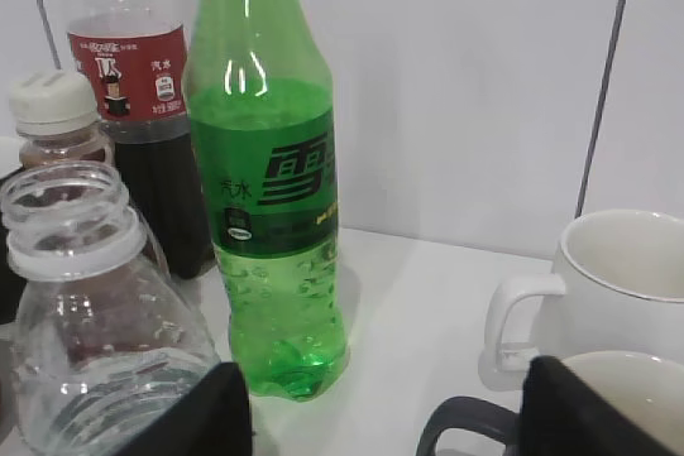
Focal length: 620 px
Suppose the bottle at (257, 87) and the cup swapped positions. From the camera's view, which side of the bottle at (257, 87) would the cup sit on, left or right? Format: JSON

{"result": "left"}

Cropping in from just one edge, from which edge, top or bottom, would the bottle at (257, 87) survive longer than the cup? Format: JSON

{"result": "bottom"}

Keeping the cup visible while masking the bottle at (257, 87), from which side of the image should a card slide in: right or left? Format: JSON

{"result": "left"}

